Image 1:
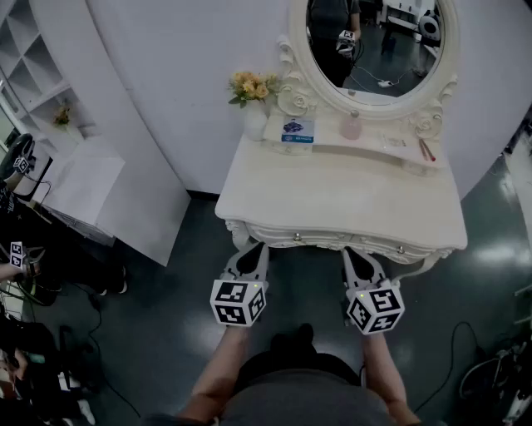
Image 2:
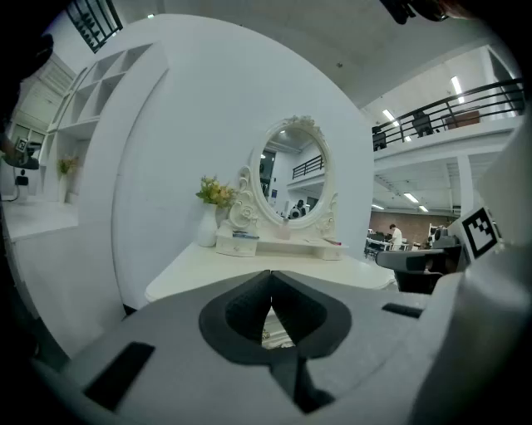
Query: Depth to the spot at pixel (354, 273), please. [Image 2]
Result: 480 mm.
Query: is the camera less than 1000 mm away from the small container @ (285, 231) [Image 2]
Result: Yes.
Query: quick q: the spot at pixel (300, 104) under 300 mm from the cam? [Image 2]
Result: No.
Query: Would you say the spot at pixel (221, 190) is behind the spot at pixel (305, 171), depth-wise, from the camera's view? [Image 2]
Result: No.
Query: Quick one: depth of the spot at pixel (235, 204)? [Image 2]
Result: 607 mm.
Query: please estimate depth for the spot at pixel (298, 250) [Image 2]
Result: 680 mm.
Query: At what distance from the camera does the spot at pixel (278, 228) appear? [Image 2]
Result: 667 mm.
